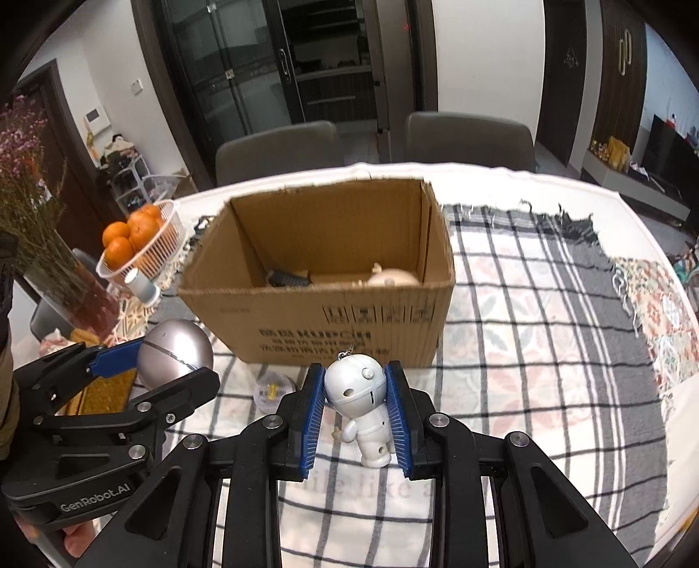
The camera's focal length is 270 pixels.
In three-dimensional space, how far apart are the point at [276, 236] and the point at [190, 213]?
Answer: 46.6 cm
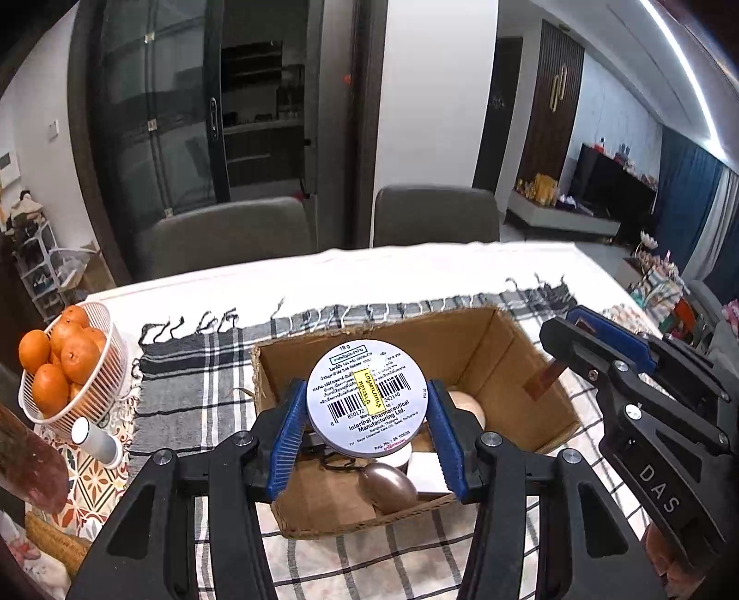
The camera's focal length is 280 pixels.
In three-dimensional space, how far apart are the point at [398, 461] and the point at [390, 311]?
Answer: 26.1 cm
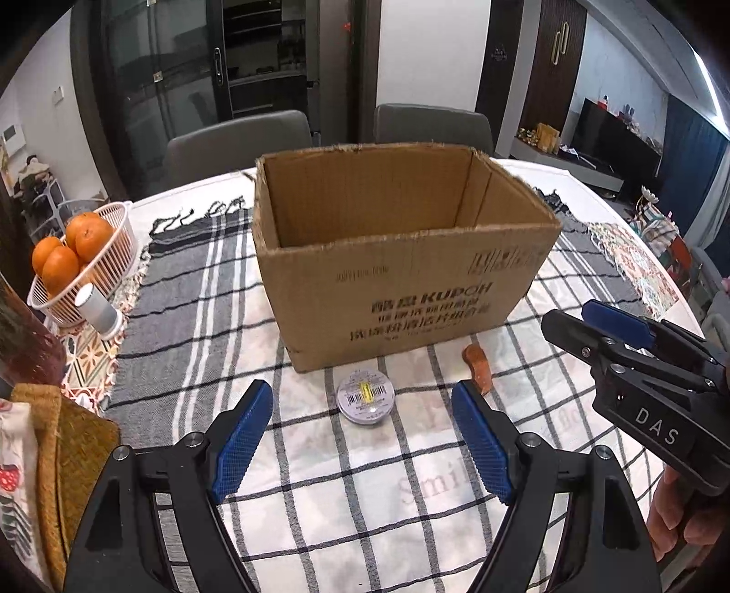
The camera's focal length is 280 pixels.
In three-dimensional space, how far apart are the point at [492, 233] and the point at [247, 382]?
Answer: 24.6 cm
